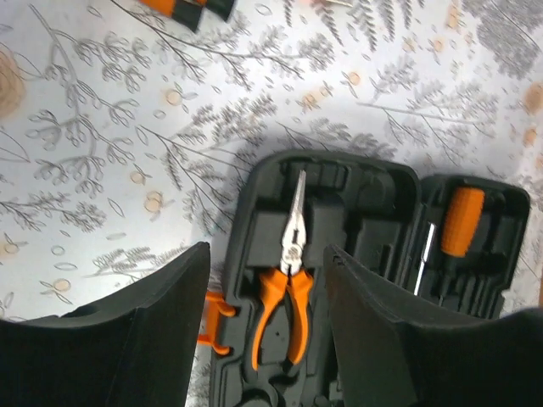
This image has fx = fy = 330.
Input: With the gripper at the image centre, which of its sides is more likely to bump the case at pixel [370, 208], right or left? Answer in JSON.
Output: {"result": "right"}
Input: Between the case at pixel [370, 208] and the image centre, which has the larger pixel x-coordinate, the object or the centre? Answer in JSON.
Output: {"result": "the object"}
